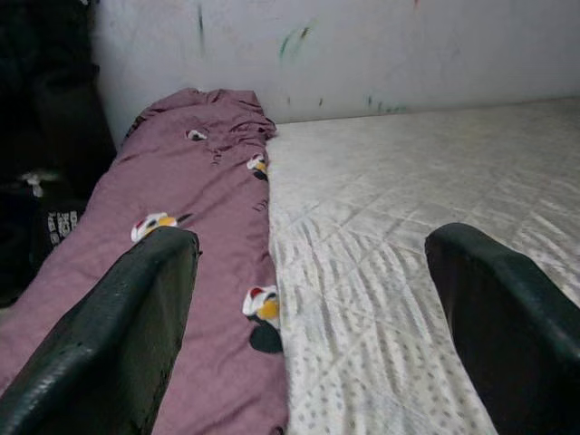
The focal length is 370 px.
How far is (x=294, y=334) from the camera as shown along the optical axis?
52.6 centimetres

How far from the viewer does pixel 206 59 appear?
1.237 metres

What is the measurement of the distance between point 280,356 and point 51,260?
0.523m

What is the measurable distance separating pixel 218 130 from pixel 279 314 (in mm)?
733

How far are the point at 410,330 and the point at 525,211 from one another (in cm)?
42.7

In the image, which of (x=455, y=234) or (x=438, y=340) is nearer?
(x=455, y=234)

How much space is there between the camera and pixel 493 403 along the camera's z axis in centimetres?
7.6

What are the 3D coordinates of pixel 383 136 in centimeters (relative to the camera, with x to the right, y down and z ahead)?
(29.2, -25.1, 116.9)

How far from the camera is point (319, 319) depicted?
1.796 ft

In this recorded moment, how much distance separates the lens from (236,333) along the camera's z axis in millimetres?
504

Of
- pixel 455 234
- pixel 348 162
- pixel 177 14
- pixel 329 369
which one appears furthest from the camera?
pixel 177 14

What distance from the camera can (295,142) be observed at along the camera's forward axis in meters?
1.167

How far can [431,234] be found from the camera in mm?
105

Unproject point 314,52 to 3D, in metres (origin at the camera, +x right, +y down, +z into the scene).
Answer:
(0.079, -0.558, 1.255)

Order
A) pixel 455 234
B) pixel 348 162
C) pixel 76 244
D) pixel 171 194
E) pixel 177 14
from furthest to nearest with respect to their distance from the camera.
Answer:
pixel 177 14, pixel 348 162, pixel 171 194, pixel 76 244, pixel 455 234

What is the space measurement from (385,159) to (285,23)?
1.908 ft

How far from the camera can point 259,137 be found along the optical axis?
1.133 meters

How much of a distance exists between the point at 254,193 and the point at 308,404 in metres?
0.508

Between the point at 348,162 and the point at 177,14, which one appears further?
the point at 177,14

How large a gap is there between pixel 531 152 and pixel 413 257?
1.997 ft

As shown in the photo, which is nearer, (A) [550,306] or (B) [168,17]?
(A) [550,306]

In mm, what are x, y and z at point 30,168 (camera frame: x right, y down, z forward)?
(-730, -133, 1024)

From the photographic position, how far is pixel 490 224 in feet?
2.373
